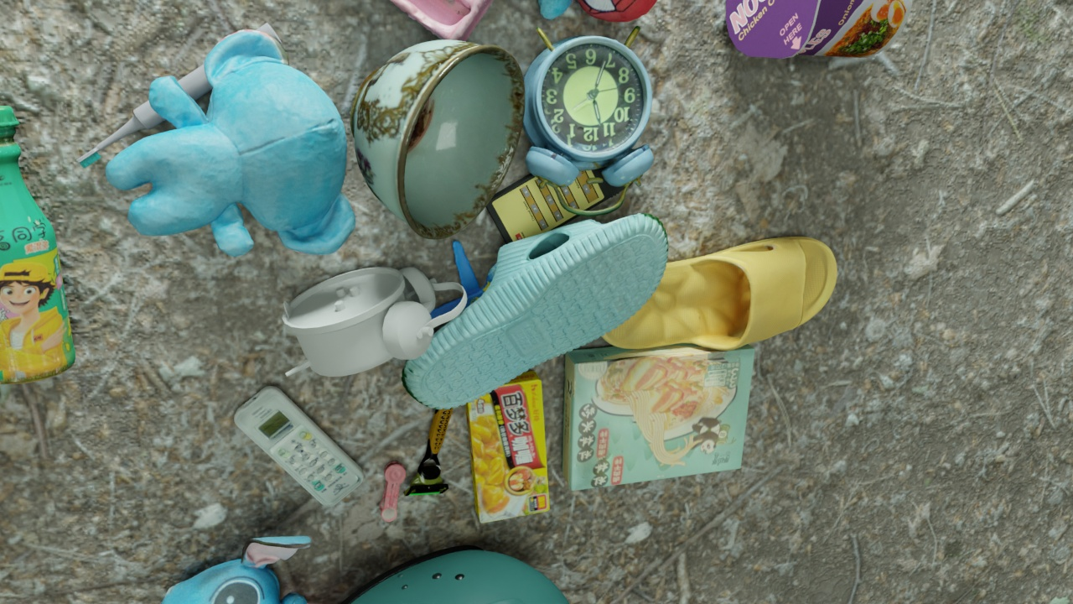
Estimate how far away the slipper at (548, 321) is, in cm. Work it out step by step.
Edge pixels: (403, 368), (667, 237)
Actual size across the view ≈ 27.1 cm
Size in the image = √((667 − 403)² + (368 − 237)²) = 295 px
Focal length ≈ 770 px
Depth = focal length × actual size ÷ size in the image = 770 × 27.1 ÷ 295 = 70.7 cm
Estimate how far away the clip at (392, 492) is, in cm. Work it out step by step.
Edge pixels: (396, 461), (388, 522)
Actual size across the view ≈ 6.2 cm
Size in the image = √((396 − 388)² + (522 − 461)²) = 62 px
Depth = focal length × actual size ÷ size in the image = 770 × 6.2 ÷ 62 = 77.0 cm
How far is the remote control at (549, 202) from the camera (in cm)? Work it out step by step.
Edge pixels: (496, 225), (628, 186)
Actual size across the view ≈ 12.8 cm
Size in the image = √((628 − 496)² + (225 − 186)²) = 138 px
Depth = focal length × actual size ÷ size in the image = 770 × 12.8 ÷ 138 = 71.4 cm
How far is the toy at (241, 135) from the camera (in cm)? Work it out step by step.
Edge pixels: (106, 166), (345, 166)
Actual size across the view ≈ 18.7 cm
Size in the image = 345 − 106 = 239 px
Depth = focal length × actual size ÷ size in the image = 770 × 18.7 ÷ 239 = 60.2 cm
